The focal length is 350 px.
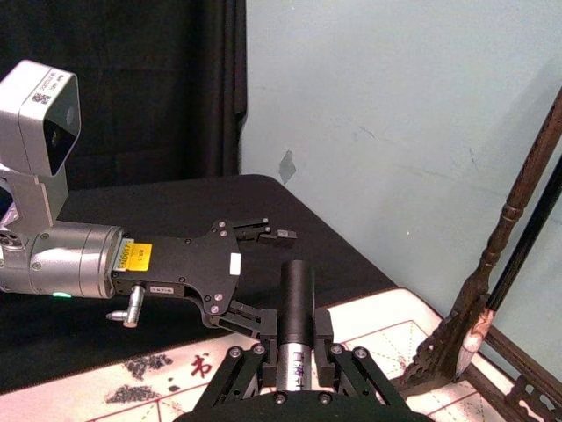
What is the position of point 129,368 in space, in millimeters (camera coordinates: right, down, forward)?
(-145, 153, 333)

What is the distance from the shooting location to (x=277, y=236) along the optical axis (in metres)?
0.318

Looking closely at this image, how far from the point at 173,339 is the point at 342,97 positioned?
435 millimetres

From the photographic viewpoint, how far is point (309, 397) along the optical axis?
0.110 m

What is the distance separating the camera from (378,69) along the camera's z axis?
1.596ft

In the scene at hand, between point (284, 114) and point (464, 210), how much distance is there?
0.439 m

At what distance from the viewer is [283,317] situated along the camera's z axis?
16.3 centimetres

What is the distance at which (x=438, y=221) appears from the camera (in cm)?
43.1

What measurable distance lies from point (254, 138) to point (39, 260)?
26.71 inches

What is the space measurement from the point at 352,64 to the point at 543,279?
0.382 m

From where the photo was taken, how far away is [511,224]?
25.3cm

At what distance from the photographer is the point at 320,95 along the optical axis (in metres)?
0.614

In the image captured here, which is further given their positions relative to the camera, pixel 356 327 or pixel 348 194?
pixel 348 194

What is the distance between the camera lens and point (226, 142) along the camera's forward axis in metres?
0.910

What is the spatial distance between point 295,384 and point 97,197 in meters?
0.625

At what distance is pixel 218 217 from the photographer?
2.012 ft

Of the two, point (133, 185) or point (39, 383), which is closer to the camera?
point (39, 383)

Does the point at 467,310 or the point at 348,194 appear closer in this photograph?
the point at 467,310

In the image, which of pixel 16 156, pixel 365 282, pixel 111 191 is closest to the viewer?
pixel 16 156

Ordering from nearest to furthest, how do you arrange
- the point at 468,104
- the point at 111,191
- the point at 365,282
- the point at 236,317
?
1. the point at 236,317
2. the point at 468,104
3. the point at 365,282
4. the point at 111,191

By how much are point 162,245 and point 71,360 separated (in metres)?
0.167

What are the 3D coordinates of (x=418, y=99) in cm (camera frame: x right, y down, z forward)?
(17.7, -14.1, 43.6)

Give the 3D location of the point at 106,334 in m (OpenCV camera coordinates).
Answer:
(-0.184, 0.132, 0.366)
